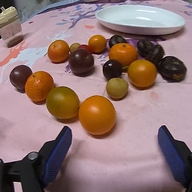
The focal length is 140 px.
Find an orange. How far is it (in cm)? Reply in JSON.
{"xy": [96, 115], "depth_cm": 12.4}
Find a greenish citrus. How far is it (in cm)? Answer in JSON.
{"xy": [62, 102], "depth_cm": 13.7}
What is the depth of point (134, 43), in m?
0.278
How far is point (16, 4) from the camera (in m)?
1.124
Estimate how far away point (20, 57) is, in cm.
27.4
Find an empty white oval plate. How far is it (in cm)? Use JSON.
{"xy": [173, 27], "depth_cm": 26.8}
